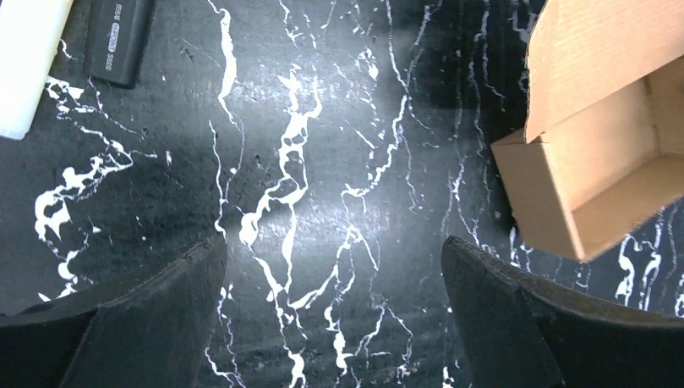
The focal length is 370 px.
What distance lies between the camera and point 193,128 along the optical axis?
21.3 cm

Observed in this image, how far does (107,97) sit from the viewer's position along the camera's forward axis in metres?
0.196

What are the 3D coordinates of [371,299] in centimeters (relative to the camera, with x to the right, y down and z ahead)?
(2.2, 7.9, 27.3)

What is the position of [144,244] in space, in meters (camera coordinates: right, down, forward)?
(-0.117, 0.030, 0.213)

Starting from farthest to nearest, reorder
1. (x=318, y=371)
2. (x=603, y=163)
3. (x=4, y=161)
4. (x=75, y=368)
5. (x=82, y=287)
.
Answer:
1. (x=603, y=163)
2. (x=318, y=371)
3. (x=82, y=287)
4. (x=4, y=161)
5. (x=75, y=368)

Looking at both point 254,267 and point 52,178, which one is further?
point 254,267

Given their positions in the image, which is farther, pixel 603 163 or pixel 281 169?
pixel 603 163

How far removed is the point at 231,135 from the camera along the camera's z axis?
220 millimetres

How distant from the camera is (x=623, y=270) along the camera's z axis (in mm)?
370

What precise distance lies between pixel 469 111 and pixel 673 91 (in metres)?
0.192

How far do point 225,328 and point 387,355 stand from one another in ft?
0.423

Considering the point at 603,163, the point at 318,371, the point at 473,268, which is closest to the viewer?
the point at 473,268

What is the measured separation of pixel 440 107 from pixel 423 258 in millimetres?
114

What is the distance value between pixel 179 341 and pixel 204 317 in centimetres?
1.9

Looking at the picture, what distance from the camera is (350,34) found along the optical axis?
236 mm

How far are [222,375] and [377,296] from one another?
12.1 cm

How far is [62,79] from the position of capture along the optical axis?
0.615ft

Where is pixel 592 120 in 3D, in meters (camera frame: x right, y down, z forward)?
(0.215, -0.063, 0.313)

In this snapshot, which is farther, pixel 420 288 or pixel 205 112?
pixel 420 288

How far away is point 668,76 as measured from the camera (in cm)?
31.0

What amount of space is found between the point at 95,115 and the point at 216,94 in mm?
65

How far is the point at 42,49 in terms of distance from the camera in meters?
0.172

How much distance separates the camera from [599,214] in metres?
0.305
